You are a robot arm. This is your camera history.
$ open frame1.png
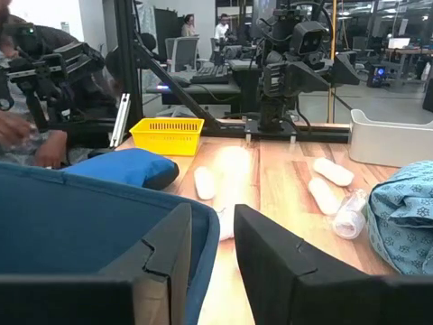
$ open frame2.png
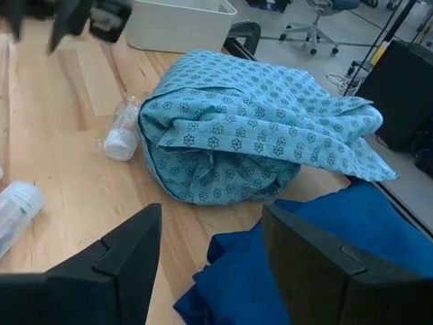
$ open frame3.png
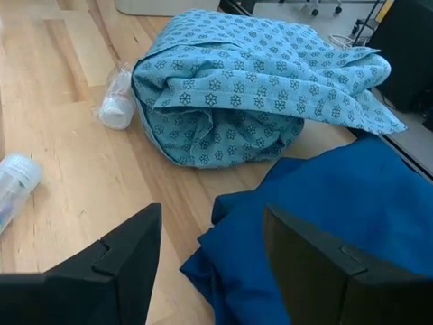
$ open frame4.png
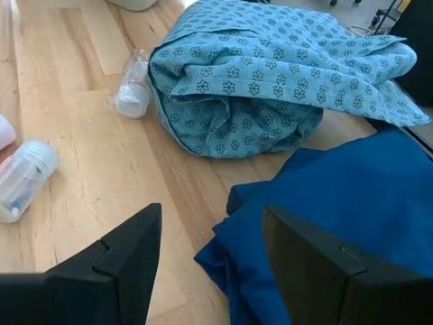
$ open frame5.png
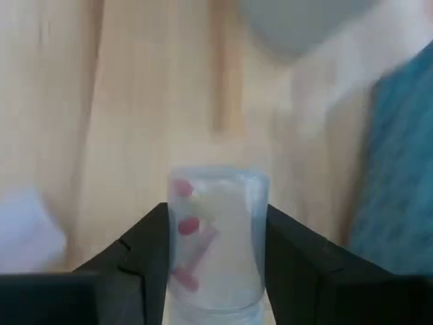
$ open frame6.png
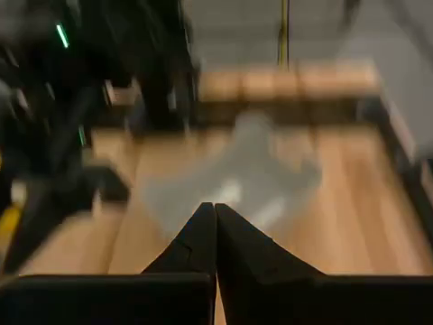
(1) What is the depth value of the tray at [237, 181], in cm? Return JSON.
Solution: {"estimate_cm": 42.8}
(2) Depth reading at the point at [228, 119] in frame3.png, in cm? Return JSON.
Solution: {"estimate_cm": 26.4}
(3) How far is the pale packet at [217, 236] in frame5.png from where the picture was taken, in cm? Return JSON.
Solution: {"estimate_cm": 9.0}
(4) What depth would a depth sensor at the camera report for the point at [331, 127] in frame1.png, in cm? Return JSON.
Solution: {"estimate_cm": 80.8}
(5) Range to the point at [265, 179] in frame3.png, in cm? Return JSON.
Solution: {"estimate_cm": 25.5}
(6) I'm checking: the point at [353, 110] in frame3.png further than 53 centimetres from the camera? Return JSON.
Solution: {"estimate": false}
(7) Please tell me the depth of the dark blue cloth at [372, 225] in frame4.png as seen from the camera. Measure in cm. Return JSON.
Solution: {"estimate_cm": 21.1}
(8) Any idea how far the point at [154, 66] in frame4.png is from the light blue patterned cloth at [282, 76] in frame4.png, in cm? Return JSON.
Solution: {"estimate_cm": 10.3}
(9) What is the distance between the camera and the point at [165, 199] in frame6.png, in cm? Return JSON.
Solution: {"estimate_cm": 41.6}
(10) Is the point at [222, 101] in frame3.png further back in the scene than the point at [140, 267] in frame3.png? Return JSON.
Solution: {"estimate": true}
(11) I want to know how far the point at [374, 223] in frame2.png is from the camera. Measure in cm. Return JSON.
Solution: {"estimate_cm": 26.1}
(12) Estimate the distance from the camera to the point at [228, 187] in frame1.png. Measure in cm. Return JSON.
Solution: {"estimate_cm": 50.3}
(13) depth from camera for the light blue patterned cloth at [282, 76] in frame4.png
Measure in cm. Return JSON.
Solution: {"estimate_cm": 22.4}
